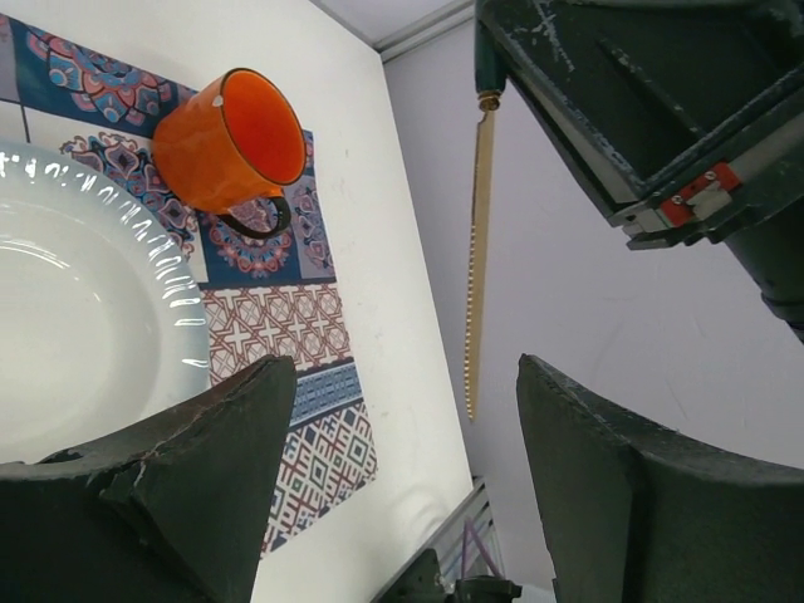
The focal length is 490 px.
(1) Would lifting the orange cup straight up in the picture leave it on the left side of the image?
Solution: yes
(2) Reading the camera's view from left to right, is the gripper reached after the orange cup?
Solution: yes
